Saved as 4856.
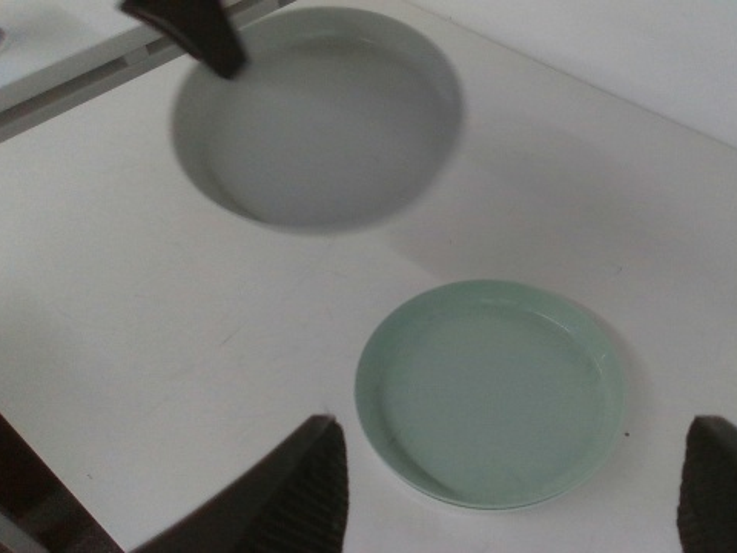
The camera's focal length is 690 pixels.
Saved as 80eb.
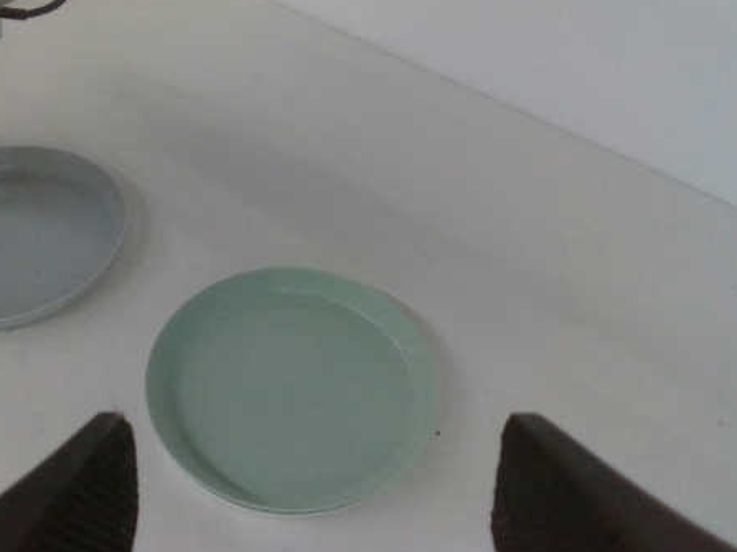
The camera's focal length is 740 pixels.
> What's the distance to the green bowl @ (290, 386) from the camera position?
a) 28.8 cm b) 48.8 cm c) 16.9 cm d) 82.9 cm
b
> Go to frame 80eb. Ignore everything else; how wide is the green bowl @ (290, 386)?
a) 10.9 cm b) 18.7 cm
b
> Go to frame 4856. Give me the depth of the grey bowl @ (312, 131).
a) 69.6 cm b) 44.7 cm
b
